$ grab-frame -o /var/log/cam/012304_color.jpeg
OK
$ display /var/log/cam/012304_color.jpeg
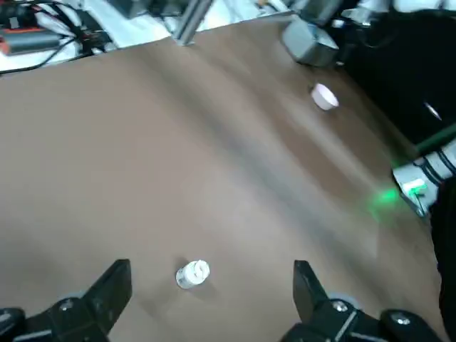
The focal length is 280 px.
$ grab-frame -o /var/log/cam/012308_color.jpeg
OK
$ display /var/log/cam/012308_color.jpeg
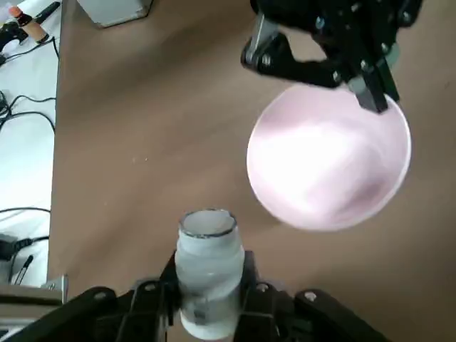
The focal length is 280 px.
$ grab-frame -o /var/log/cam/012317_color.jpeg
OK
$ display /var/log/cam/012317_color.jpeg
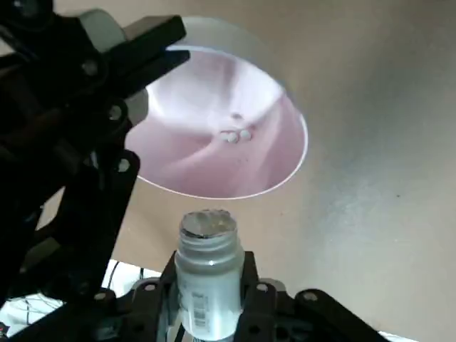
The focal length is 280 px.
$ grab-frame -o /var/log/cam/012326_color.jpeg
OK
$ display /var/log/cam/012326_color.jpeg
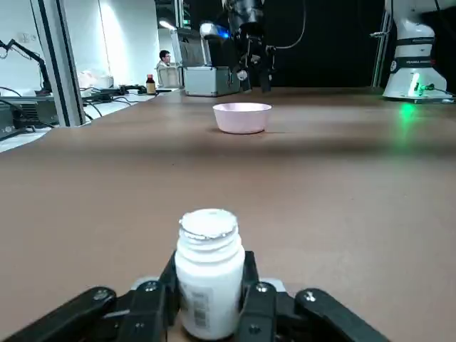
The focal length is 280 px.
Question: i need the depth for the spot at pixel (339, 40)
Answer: roughly 155.3 centimeters

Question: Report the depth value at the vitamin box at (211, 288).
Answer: roughly 11.7 centimeters

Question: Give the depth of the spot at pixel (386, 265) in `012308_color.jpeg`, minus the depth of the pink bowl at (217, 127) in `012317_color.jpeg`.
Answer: 7.1 centimeters

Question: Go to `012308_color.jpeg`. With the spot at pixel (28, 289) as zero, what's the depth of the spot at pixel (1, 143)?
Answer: roughly 30.2 centimeters

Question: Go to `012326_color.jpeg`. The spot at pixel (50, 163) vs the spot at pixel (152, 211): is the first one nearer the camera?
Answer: nope

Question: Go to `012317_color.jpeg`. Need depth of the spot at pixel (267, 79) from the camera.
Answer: roughly 18.3 centimeters

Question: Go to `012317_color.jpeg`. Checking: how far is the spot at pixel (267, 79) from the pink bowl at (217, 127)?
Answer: roughly 5.8 centimeters

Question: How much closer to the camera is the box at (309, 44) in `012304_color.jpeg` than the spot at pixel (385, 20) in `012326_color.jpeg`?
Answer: 29.7 centimeters

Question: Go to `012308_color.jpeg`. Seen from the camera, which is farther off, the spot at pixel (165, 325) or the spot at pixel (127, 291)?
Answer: the spot at pixel (127, 291)

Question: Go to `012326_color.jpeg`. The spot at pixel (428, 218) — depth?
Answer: roughly 24.2 centimeters

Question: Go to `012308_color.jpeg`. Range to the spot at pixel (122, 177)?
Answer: roughly 47.3 centimeters

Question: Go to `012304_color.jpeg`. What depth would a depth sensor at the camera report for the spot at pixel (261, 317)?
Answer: roughly 49.4 centimeters

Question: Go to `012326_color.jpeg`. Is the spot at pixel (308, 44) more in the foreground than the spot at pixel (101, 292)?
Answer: nope

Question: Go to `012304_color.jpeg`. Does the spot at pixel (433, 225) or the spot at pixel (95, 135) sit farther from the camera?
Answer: the spot at pixel (433, 225)

